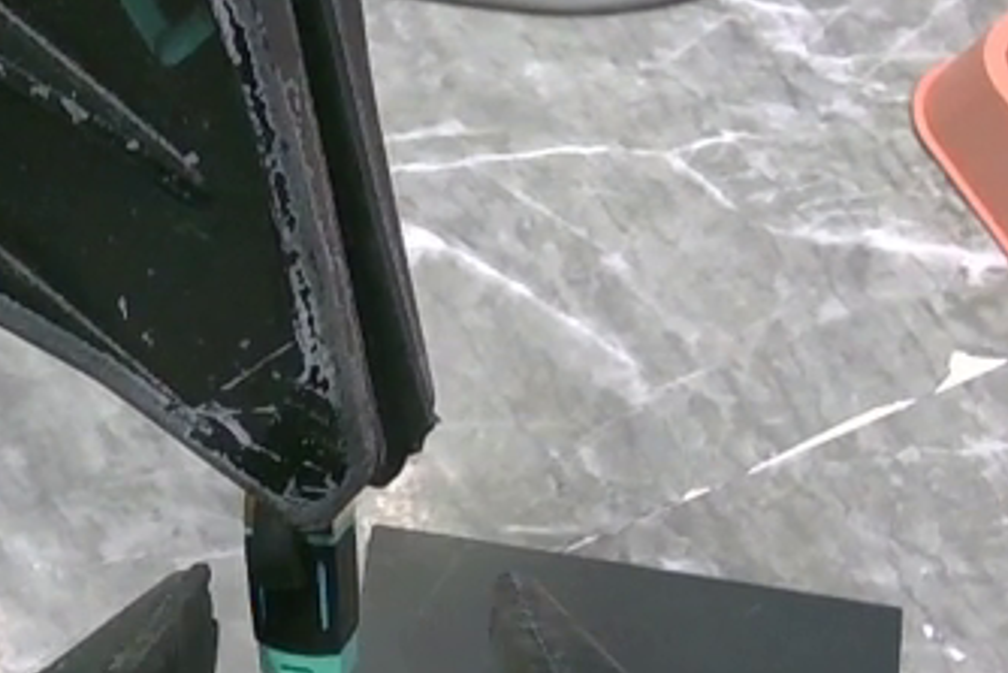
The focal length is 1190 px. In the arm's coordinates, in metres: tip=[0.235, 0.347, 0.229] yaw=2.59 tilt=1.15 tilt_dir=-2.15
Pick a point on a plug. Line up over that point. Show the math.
Plug: pixel (303, 614)
Where the gripper would land: (345, 603)
Gap right in the image ≈ -0.006 m
Gap up in the image ≈ -0.002 m
Image right, in the arm's axes = (cos(yaw), sin(yaw)) = (cos(2.59), sin(2.59)) = (-0.852, 0.524)
Image up, in the arm's axes = (-sin(yaw), cos(yaw)) = (-0.524, -0.852)
Move = gap right * image right + gap up * image up = -0.006 * (-0.852, 0.524) + (-0.002) * (-0.524, -0.852) = (0.006, -0.001) m
Target = tip + move = (0.235, 0.347) + (0.006, -0.001) = (0.241, 0.346) m
Length of the move = sqrt(0.006^2 + (-0.001)^2) = 0.006 m
Lined up before the move (within 0.02 m)? 0.006 < 0.02, so yes
